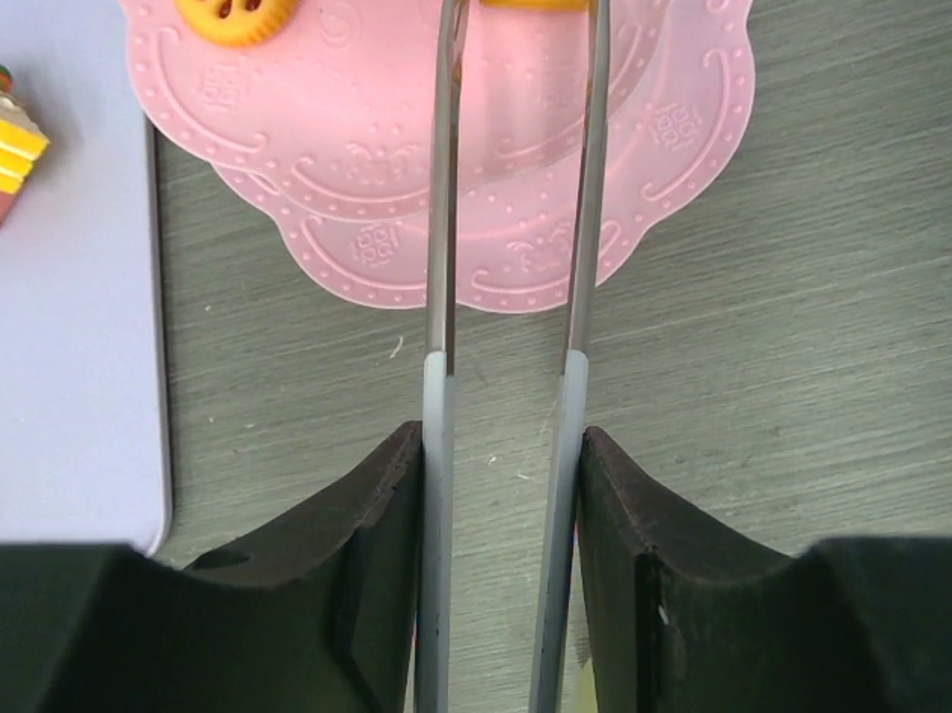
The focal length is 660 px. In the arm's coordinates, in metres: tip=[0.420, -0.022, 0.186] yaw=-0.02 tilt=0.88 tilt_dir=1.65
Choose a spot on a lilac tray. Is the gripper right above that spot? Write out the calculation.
Lilac tray: pixel (20, 370)
Going straight down, the gripper lands at: (547, 395)
Error right in the image ≈ -0.280 m
Error up in the image ≈ 0.012 m
Image right, in the arm's axes = (cos(yaw), sin(yaw)) = (cos(-0.02), sin(-0.02)) = (1.000, -0.020)
Image up, in the arm's axes = (-sin(yaw), cos(yaw)) = (0.020, 1.000)
Move = error right × image right + error up × image up = -0.280 × (1.000, -0.020) + 0.012 × (0.020, 1.000) = (-0.280, 0.018) m
Goal = tip + move = (0.420, -0.022) + (-0.280, 0.018) = (0.140, -0.004) m
Distance to move = √((-0.280)² + 0.018²) = 0.281 m
Lined up (within 0.02 m)? 0.281 ≥ 0.02, so no
